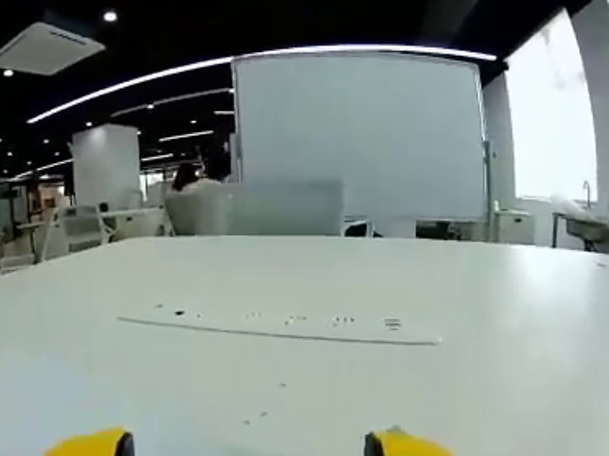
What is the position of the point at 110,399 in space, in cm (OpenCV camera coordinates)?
(-11.4, 10.1, 16.3)

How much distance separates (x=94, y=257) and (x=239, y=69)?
0.80 m

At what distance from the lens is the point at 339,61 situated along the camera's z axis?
1098 mm

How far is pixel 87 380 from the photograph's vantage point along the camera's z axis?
18.0 cm

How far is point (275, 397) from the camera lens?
7.05 inches

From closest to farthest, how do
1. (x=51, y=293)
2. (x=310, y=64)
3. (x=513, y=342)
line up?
(x=513, y=342), (x=51, y=293), (x=310, y=64)

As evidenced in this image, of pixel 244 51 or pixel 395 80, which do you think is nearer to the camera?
pixel 395 80

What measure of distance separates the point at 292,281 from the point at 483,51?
450.8 cm

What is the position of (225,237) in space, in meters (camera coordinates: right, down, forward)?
(-0.201, 0.023, 0.861)

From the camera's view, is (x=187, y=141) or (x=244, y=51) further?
(x=187, y=141)

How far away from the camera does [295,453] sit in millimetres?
133

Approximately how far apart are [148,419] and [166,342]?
4.07 inches

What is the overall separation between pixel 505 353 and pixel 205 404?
22.1 centimetres

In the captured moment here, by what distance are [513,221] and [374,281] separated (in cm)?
295.4

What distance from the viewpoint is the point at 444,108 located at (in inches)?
43.76

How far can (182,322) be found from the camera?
29.4 cm

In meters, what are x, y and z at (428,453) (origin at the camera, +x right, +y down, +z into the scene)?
(0.039, 0.063, 0.081)

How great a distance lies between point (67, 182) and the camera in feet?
14.82

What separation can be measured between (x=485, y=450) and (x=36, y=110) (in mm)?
5810

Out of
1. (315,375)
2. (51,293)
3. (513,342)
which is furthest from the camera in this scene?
(51,293)

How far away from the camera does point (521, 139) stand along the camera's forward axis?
3561 mm

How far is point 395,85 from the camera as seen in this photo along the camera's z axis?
1106 mm

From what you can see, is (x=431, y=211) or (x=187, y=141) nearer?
(x=431, y=211)
